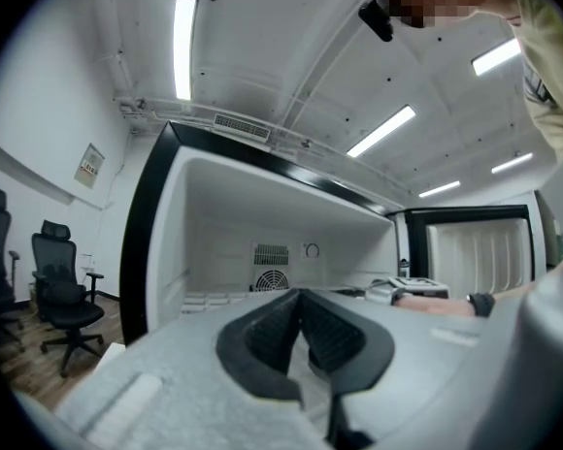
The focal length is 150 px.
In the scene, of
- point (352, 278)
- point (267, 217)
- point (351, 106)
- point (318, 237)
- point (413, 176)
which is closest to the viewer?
point (267, 217)

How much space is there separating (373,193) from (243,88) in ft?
12.024

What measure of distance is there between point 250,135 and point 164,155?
2.475 meters

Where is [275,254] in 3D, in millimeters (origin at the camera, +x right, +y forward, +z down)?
(-15, 347, 71)

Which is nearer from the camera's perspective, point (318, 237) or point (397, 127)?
point (318, 237)

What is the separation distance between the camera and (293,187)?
0.512 feet

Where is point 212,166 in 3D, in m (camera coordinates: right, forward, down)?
(-0.064, 0.122, -0.053)

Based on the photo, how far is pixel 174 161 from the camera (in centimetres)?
9.9

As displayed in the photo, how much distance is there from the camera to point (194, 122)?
6.722 ft

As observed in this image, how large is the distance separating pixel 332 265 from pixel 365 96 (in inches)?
111.39

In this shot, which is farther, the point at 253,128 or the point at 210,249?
the point at 253,128

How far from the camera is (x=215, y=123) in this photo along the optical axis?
187.9 cm

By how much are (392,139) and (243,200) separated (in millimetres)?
3708

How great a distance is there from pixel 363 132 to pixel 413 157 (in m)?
1.679

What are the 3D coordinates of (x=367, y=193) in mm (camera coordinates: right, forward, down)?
(2201, 3350, -805)

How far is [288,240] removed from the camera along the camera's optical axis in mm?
371

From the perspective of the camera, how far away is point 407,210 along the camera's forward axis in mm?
247

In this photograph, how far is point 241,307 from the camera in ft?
0.262

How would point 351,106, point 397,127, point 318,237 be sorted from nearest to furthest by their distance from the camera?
point 318,237, point 397,127, point 351,106

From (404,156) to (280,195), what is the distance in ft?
14.131

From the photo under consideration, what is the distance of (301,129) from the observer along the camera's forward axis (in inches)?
101.76

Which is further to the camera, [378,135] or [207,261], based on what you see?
[378,135]

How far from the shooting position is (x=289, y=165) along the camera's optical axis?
0.507 ft
